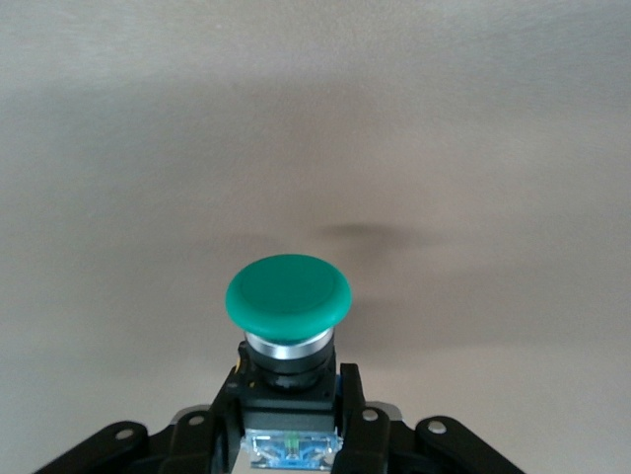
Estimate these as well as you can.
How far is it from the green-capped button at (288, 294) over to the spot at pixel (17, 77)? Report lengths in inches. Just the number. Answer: 5.1
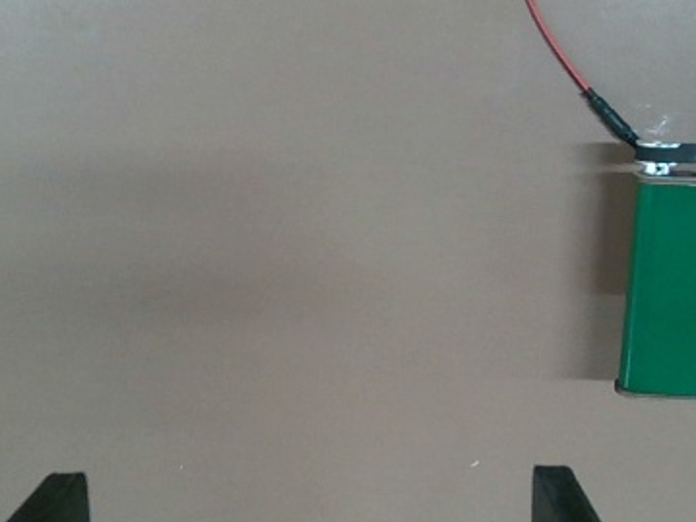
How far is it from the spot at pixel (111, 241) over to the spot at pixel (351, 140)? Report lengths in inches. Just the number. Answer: 8.3
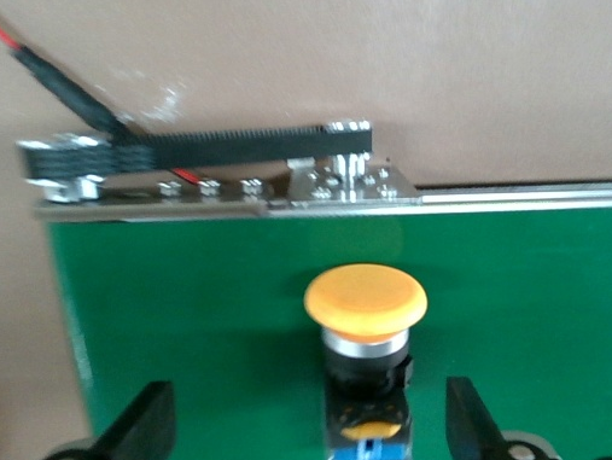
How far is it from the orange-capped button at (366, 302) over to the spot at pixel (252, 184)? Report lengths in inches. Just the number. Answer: 2.3
